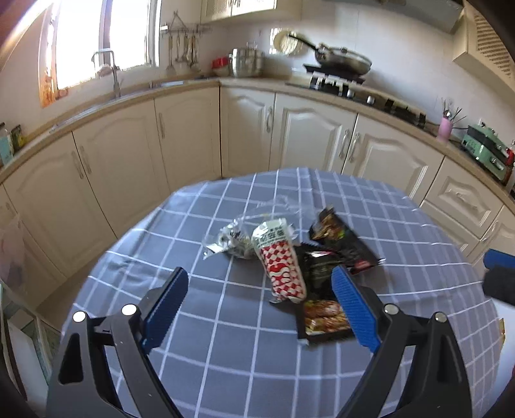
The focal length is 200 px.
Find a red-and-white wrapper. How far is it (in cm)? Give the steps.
Position in the image: (282, 264)
Opposite edges: (263, 267), (297, 258)
Size in the image = √((297 − 263)² + (267 − 258)²) = 35 px
True size ≈ 2.9 cm
Depth = focal length × true size / size in the image = 200 × 2.9 / 35 = 16.6 cm
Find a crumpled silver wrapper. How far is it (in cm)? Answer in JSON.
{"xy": [230, 240], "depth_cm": 17.6}
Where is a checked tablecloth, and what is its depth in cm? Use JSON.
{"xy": [225, 347], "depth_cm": 12.5}
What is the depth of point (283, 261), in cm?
16.1
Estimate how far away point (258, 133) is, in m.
1.03
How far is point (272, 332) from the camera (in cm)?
13.7
